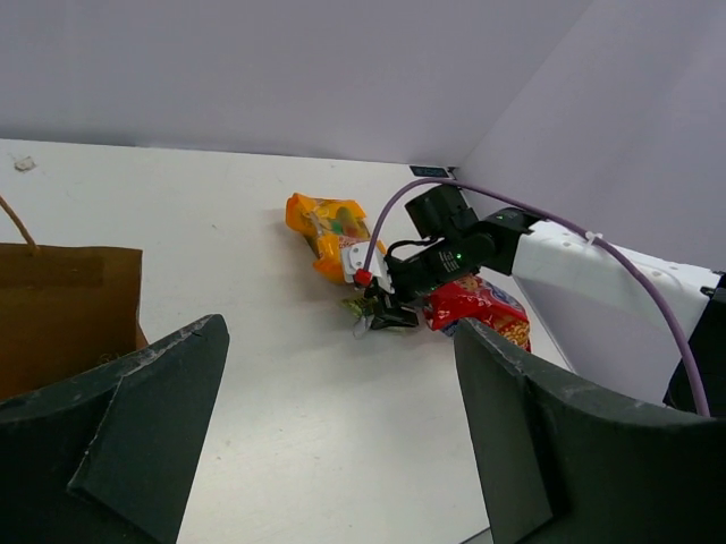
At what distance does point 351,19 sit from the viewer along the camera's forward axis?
2.209 feet

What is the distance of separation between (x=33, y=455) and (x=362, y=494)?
21.73 inches

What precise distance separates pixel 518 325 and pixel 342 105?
49.3 centimetres

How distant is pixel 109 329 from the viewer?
1.251 feet

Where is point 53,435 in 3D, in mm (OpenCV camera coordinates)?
(-46, 24, 67)

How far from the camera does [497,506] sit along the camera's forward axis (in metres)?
0.11

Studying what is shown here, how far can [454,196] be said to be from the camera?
566 millimetres

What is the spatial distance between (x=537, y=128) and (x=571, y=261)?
569 mm

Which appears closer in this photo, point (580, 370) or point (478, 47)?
point (478, 47)

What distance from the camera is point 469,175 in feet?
3.60

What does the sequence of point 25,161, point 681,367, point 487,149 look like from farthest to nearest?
point 487,149 → point 25,161 → point 681,367

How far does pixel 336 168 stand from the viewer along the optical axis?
2.944 feet

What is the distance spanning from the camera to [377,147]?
94.1cm

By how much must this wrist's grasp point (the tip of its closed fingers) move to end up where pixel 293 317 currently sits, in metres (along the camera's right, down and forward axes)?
(-0.085, 0.045, 0.509)

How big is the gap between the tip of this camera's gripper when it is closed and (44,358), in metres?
0.37

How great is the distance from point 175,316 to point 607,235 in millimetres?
752

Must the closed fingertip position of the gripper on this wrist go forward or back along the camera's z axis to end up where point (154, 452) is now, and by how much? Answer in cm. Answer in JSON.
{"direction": "back", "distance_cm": 5.0}

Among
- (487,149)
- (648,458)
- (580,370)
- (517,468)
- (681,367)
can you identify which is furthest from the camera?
(487,149)

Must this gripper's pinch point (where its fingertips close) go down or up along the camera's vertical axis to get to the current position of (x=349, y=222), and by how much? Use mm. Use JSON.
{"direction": "up", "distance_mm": 102}

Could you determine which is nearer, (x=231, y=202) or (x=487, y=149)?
(x=231, y=202)

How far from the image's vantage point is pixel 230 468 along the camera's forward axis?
50.8cm

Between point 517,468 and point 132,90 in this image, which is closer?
point 517,468

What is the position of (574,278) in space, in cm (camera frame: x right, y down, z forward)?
(23.0, 0.2, 46.3)

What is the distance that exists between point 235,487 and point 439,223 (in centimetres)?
39.4

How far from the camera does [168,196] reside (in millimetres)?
688

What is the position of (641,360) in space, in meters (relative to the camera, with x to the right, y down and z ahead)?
(0.511, 0.151, 0.785)

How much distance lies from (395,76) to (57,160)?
0.56 meters
